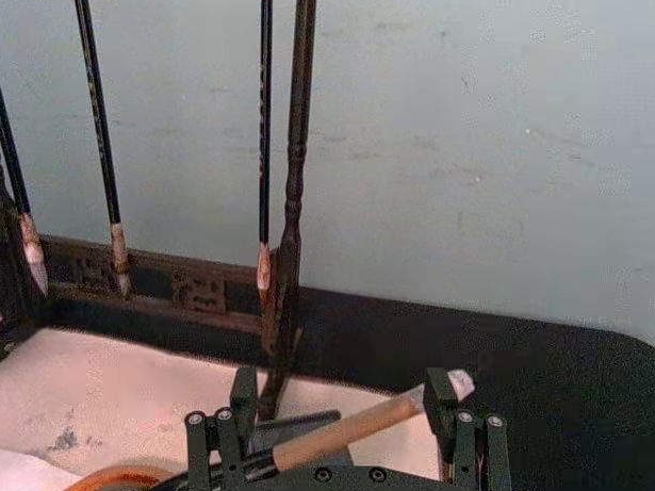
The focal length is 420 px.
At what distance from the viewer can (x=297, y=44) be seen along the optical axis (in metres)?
0.251

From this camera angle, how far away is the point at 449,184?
43.3 cm

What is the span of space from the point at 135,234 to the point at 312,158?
253 millimetres

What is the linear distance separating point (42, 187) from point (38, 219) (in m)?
0.048

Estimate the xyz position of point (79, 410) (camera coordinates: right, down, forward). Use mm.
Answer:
(-197, 131, 327)

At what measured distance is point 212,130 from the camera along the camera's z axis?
1.483 ft

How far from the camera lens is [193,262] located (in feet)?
1.104

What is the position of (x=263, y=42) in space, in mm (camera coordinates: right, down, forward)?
(-38, -120, 245)

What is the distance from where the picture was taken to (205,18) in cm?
40.4

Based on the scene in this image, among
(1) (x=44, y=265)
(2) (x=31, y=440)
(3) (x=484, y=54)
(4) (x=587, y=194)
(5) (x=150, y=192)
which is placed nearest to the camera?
(2) (x=31, y=440)

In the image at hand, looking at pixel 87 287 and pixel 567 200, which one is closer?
pixel 87 287

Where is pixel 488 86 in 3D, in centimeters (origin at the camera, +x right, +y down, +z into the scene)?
(14.8, -14.6, 38.7)

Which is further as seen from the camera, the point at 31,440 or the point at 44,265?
the point at 44,265

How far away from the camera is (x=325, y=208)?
0.468m

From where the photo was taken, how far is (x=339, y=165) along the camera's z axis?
0.444m

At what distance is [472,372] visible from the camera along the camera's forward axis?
39.2cm

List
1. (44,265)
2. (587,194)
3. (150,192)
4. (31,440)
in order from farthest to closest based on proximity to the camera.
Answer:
(150,192) → (587,194) → (44,265) → (31,440)

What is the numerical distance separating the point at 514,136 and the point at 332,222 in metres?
0.203

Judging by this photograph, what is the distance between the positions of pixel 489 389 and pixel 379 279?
171 millimetres

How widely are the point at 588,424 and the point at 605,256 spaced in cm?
18.1

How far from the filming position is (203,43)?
41.4 cm

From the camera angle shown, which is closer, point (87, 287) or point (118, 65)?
point (87, 287)

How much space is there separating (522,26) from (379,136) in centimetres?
15.4
